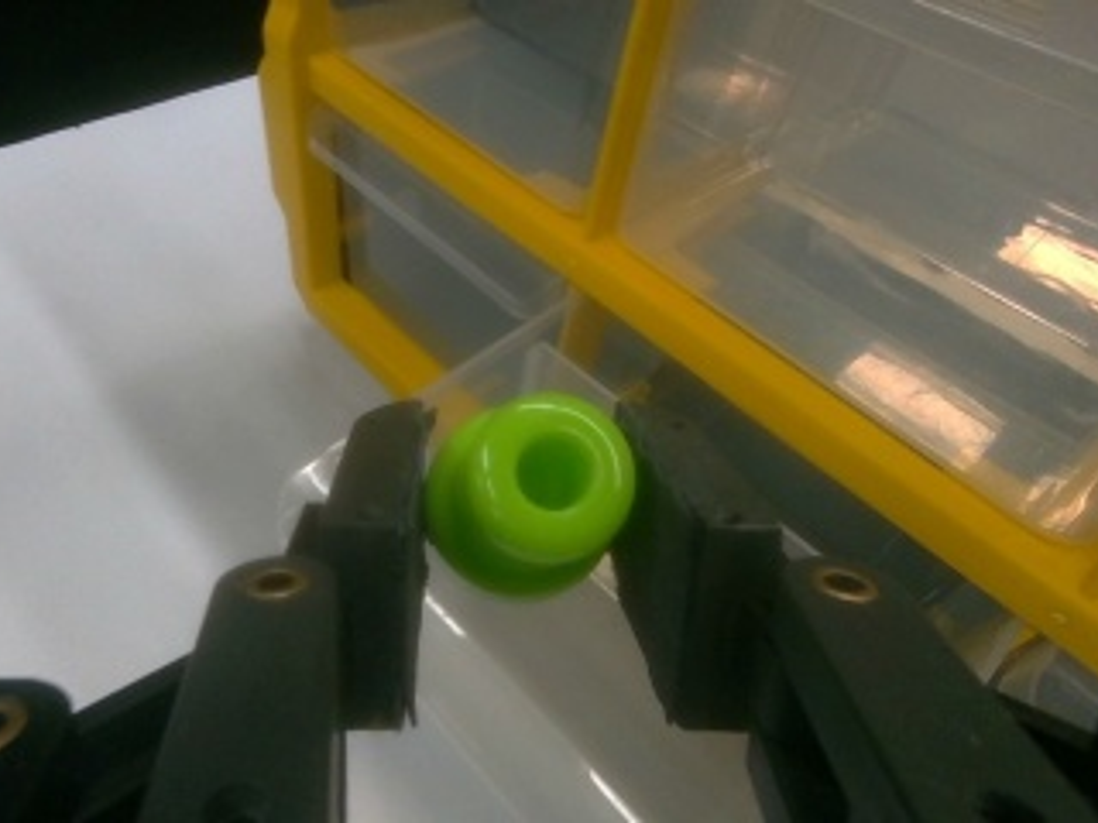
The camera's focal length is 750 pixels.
the green spool at [561, 440] grasp width:
0.025 meters
the green spool at [561, 440] depth value:
0.087 meters
